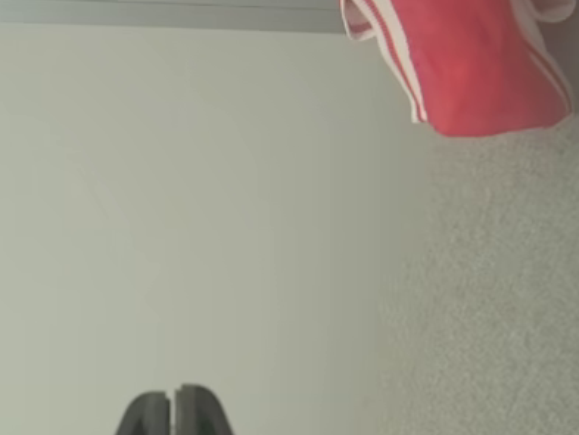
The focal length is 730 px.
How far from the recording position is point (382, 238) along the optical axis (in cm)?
73.2

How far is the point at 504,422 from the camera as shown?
27.1cm

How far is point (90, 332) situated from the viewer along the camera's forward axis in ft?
2.424

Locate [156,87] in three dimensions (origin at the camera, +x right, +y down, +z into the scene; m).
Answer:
(-0.117, -0.113, 0.645)

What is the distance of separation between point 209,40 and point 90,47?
0.102 meters

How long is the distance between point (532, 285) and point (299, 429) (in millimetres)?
611

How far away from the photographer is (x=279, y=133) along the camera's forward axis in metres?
0.678

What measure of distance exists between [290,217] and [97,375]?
0.272 metres

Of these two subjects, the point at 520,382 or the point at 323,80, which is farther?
the point at 323,80

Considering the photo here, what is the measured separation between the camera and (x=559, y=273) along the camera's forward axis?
24.3cm

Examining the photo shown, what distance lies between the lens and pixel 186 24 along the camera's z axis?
2.060ft

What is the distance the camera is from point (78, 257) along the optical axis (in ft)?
2.303

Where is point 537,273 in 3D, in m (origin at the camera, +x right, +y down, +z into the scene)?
(0.080, 0.019, 0.257)

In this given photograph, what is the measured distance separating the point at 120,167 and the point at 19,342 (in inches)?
8.94

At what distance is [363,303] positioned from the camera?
759 millimetres

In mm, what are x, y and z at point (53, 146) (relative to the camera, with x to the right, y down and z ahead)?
(-215, -65, 653)

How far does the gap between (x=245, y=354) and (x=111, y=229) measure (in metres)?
0.201

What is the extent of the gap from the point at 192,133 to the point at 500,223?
0.419m

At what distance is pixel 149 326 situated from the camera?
74.5 cm

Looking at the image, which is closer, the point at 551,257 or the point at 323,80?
the point at 551,257
